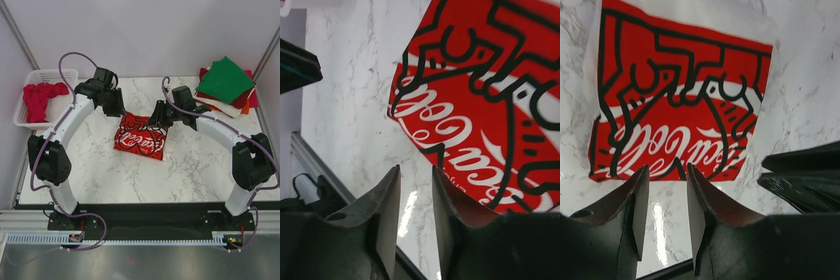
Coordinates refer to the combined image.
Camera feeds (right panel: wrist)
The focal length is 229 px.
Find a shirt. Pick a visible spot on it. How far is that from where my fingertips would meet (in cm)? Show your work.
Where the fingertips would meet: pixel (666, 169), depth ≈ 14.9 cm
Shirt: pixel (678, 122), depth ≈ 29.0 cm
Forward = object depth − fingertip depth = 29.0 − 14.9 = 14.1 cm
Right of the fingertips ≈ 1.3 cm
Down from the fingertips ≈ -4.2 cm
Straight-line distance = √(forward² + right² + down²) = √(14.1² + 1.3² + (-4.2)²) = 14.8 cm
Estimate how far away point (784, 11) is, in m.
0.33
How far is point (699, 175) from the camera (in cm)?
11.8
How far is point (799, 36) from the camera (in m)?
0.35
